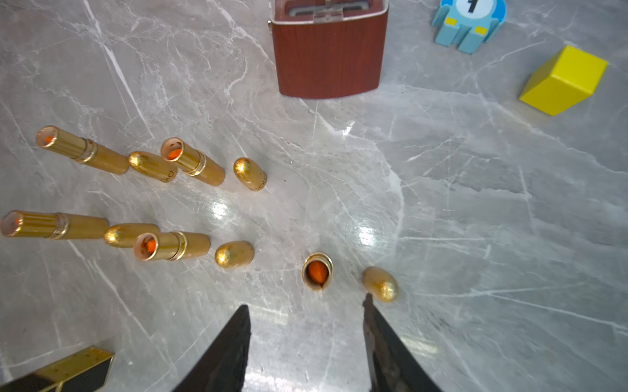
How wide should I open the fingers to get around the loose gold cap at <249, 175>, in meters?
Somewhere near 0.018 meters.
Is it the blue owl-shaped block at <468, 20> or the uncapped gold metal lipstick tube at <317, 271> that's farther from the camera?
The blue owl-shaped block is farther.
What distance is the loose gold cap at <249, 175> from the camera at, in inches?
About 6.6 inches from the camera.
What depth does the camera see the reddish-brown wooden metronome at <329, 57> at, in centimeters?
That's 17.7 centimeters.
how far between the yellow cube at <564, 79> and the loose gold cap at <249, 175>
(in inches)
Straight line: 9.5 inches.
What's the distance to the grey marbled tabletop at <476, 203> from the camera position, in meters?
Depth: 0.176 meters.
